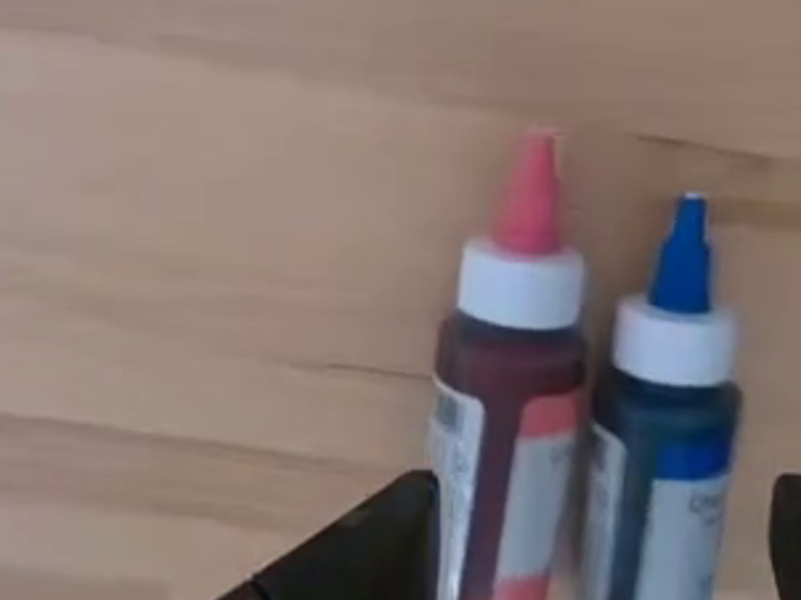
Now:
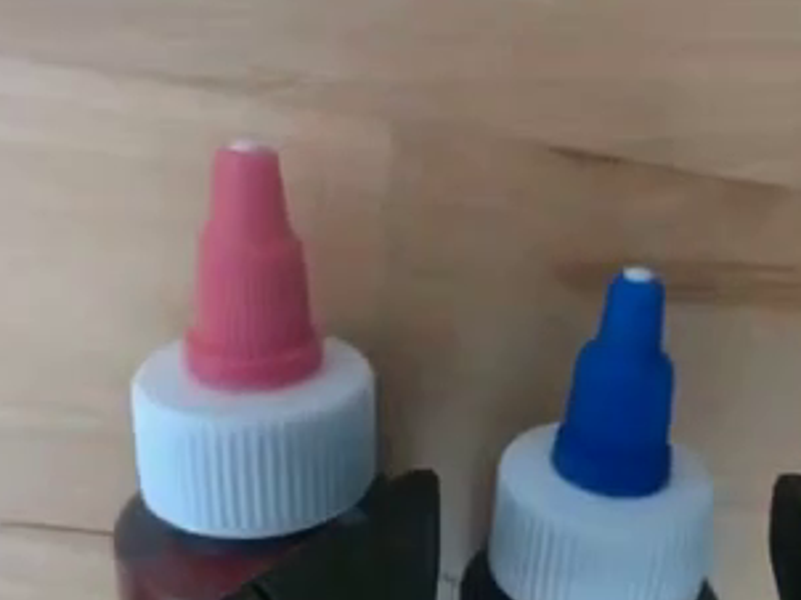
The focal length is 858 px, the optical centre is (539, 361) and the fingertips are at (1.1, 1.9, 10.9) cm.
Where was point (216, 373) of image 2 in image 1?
[515, 244]
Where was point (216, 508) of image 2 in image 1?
[499, 309]
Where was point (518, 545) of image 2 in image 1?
[627, 341]
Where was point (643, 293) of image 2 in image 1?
[695, 208]
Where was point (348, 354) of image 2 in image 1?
[569, 246]
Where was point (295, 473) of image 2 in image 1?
[546, 300]
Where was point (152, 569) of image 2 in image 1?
[462, 344]
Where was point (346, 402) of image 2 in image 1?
[570, 267]
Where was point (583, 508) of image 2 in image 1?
[663, 320]
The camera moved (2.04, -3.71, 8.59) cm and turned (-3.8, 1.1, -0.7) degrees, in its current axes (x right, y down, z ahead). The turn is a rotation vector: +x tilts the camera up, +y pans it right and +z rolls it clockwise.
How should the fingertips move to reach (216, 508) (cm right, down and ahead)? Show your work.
Same point in image 1: (499, 309)
Lens distortion: small
Corrected for the turn = (499, 309) rotated by (3.8, -1.1, 0.7) degrees = (483, 251)
Parallax in x = 483 - 216 = 267 px
Pixels from centre = 483 - 539 = -56 px
Depth = (focal length * move right - pixels from centre * move ahead) / parallax = (858 * 2.04 - (-56) * 8.59) / 267 = (1750.32 - (-481.04)) / 267 = 2231.36 / 267 = 8.4 cm
Right of the camera = (x - centre x) * depth / focal length = (216 - 539) * 8.4 / 858 = -3.2 cm
Down from the camera = (y - centre y) * depth / focal length = (508 - 361) * 8.4 / 858 = 1.4 cm
Offset = (right, down, depth) - fingertips = (-3.2, 1.4, 8.4) - (1.1, 1.9, 10.9) = (-4.3, -0.5, -2.5) cm
Would closing now pinch that exact spot? maybe
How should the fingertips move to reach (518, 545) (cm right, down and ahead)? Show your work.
Same point in image 1: (627, 341)
Lens distortion: small
Corrected for the turn = (627, 341) rotated by (3.8, -1.1, 0.7) degrees = (611, 285)
Parallax in y = 285 - 545 = -260 px
Pixels from centre = 285 - 361 = -76 px
Depth = (focal length * move down - pixels from centre * move ahead) / parallax = (858 * (-3.71) - (-76) * 8.59) / (-260) = (-3183.18 - (-652.84)) / (-260) = -2530.34 / (-260) = 9.7 cm
Right of the camera = (x - centre x) * depth / focal length = (518 - 539) * 9.7 / 858 = -0.2 cm
Down from the camera = (y - centre y) * depth / focal length = (545 - 361) * 9.7 / 858 = 2.1 cm
Offset = (right, down, depth) - fingertips = (-0.2, 2.1, 9.7) - (1.1, 1.9, 10.9) = (-1.3, 0.2, -1.2) cm
Would closing now pinch that exact spot? yes
